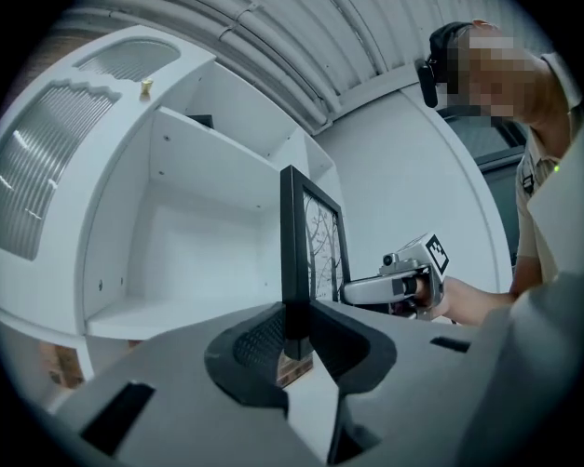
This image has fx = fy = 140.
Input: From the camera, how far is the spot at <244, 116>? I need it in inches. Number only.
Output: 16.3
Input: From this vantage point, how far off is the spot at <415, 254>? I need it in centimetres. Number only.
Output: 16.4
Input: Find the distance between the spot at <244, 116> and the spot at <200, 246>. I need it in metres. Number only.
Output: 0.478
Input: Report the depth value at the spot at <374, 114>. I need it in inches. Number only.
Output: 33.2
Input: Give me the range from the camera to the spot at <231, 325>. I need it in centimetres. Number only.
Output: 6.6
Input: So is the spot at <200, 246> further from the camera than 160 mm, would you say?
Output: yes
